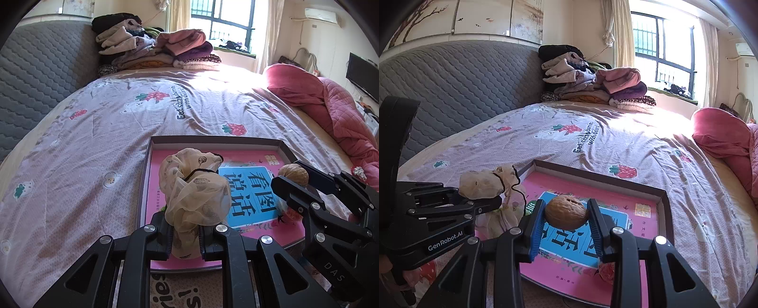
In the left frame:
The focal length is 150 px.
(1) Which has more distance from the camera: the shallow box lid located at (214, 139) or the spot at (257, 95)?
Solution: The spot at (257, 95)
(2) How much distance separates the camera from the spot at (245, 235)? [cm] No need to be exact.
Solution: 17 centimetres
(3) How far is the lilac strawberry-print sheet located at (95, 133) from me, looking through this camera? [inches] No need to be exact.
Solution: 12 inches
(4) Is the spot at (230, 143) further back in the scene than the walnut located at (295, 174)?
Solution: Yes
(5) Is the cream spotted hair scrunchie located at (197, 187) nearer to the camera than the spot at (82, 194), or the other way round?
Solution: The cream spotted hair scrunchie located at (197, 187)
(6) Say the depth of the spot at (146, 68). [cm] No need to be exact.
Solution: 89 centimetres
